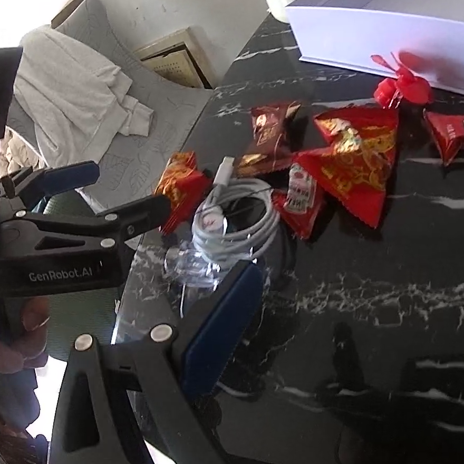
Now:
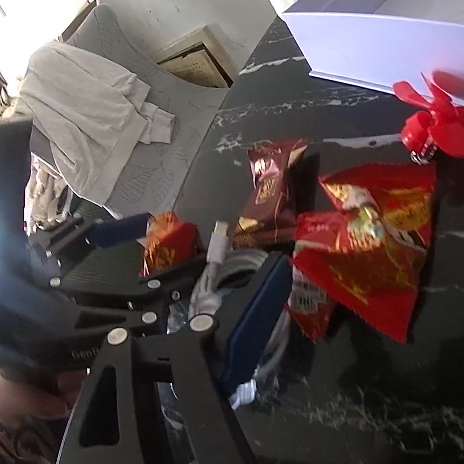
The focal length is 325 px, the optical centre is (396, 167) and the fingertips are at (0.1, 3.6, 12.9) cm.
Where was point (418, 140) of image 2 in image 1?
[387, 96]
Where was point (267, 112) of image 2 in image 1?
[263, 86]
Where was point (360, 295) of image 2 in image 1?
[343, 191]
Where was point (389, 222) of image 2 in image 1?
[365, 144]
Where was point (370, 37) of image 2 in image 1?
[355, 25]
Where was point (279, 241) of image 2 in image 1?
[276, 169]
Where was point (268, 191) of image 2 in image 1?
[268, 135]
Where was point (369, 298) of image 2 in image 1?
[350, 194]
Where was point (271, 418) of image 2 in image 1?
[261, 314]
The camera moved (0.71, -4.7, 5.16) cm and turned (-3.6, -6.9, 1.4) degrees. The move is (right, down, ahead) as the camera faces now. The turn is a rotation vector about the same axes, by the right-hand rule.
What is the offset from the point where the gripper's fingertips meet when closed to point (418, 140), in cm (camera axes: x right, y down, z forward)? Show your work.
Same point in image 1: (387, 96)
Lens distortion: small
With the camera's turn undone = (387, 96) rotated by (3.6, 6.9, -1.4) degrees = (424, 74)
Parallax in y = 74 - 140 = -66 px
Pixels from centre = 74 - 167 = -93 px
Depth = (focal length * move down - pixels from centre * move ahead) / parallax = (325 * (-4.7) - (-93) * 5.16) / (-66) = (-1527.5 - (-479.88)) / (-66) = -1047.62 / (-66) = 15.9 cm
Right of the camera = (x - centre x) * depth / focal length = (418 - 396) * 15.9 / 325 = 1.1 cm
Down from the camera = (y - centre y) * depth / focal length = (140 - 167) * 15.9 / 325 = -1.3 cm
Offset = (right, down, depth) - fingertips = (1.1, -1.3, 15.9) - (0.1, 3.6, 12.9) = (1.0, -4.9, 3.0) cm
Between the fingers? no
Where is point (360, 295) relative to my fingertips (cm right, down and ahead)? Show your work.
Same point in image 1: (343, 191)
Lens distortion: small
With the camera's turn undone = (343, 191) rotated by (3.6, 6.9, -1.4) degrees = (383, 171)
Parallax in y = 171 - 295 = -124 px
Pixels from centre = 171 - 167 = 4 px
Depth = (focal length * move down - pixels from centre * move ahead) / parallax = (325 * (-4.7) - 4 * 5.16) / (-124) = (-1527.5 - 20.64) / (-124) = -1548.14 / (-124) = 12.5 cm
Right of the camera: about -1.5 cm
Down from the camera: about 5.2 cm
Offset = (right, down, depth) - fingertips = (-1.5, 5.2, 12.5) - (0.1, 3.6, 12.9) = (-1.6, 1.6, -0.4) cm
Between the fingers? maybe
